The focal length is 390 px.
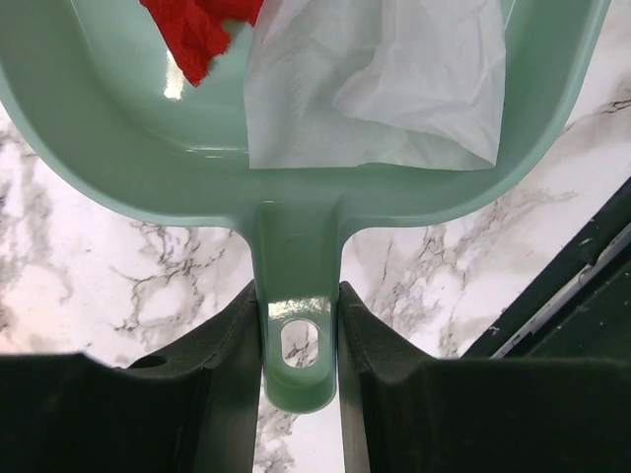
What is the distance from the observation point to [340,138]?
0.121m

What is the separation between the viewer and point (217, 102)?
12.1cm

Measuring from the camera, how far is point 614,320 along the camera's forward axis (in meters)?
0.223

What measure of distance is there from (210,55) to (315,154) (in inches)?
1.63

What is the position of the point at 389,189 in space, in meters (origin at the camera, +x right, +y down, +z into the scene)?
(0.022, -0.016, 0.117)

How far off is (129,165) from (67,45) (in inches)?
1.38

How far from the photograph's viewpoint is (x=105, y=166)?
107 mm

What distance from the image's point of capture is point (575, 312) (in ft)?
0.734

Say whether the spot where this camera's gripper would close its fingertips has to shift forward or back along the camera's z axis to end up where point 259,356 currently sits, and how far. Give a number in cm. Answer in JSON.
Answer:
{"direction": "back", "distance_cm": 3.4}

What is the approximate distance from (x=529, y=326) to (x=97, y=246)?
266 millimetres

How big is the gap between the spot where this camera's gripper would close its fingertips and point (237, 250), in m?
0.080

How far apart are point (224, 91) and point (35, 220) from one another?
0.553 feet

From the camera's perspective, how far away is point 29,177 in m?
0.202

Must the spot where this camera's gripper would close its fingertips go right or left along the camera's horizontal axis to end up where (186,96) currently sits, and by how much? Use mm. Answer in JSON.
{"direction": "left", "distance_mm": 34}

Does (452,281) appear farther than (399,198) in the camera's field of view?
Yes

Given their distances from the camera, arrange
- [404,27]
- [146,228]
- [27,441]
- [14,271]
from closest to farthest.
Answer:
[27,441] < [404,27] < [146,228] < [14,271]

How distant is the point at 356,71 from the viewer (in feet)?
0.367

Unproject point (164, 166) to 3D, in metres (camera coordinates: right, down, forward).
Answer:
(-0.048, -0.023, 0.119)

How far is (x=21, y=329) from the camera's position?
274 millimetres

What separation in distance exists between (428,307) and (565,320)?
8.2cm

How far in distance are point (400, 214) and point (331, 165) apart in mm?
29

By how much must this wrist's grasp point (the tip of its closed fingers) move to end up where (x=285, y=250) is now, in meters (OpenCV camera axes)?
(-0.003, -0.016, -0.034)

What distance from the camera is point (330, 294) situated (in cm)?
12.0

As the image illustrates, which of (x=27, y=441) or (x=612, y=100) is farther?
(x=612, y=100)

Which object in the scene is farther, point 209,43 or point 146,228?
point 146,228

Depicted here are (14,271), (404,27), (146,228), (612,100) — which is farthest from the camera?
(14,271)

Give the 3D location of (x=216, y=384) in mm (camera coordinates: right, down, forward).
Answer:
(-17, 24, 65)
